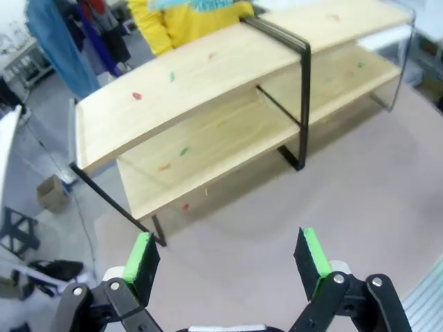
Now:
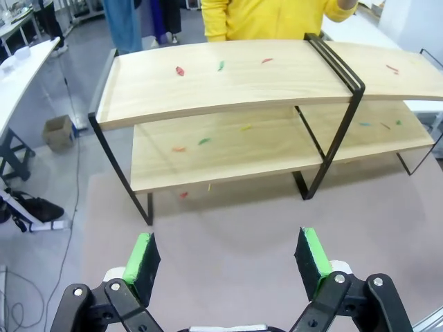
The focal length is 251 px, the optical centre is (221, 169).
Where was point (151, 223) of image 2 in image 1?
[165, 244]
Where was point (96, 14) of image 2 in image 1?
[46, 71]
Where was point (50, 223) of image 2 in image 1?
[74, 279]
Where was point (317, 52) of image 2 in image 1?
[256, 29]
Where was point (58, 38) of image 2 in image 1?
[19, 106]
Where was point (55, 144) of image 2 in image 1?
[53, 205]
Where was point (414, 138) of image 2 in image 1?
[380, 74]
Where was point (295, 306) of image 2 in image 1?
hidden
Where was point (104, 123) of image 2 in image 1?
[86, 168]
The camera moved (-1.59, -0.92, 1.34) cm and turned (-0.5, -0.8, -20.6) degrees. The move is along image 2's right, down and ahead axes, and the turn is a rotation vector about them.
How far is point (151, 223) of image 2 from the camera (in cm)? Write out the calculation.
Match in image 1: (165, 244)
Lens distortion: small
Without the rotation = (165, 244) rotated by (0.5, 0.8, 20.6) degrees = (146, 218)
Parallax in x = 146 − 151 = -5 px, too small to triangulate
Depth ≈ 59.9 cm
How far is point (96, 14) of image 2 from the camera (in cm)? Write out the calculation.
Match in image 1: (46, 71)
Lens distortion: too large to triangulate
Depth ≈ 368.9 cm
